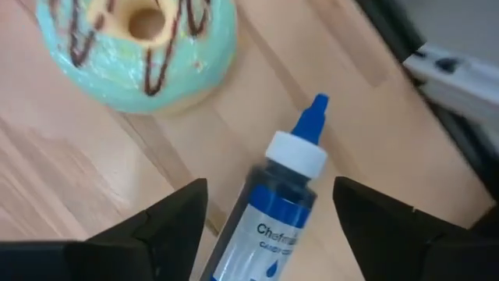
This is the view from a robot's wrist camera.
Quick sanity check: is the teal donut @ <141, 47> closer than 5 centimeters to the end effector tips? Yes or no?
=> no
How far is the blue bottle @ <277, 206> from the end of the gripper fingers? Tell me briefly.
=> Looks like 1.4 centimeters.
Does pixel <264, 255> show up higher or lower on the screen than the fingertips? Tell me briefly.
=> Pixel <264, 255> is lower in the 2D image.
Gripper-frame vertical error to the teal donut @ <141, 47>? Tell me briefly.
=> Go 5.7 centimeters up.
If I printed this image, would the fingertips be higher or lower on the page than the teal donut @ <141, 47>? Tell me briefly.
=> In the image, the fingertips appear lower than the teal donut @ <141, 47>.
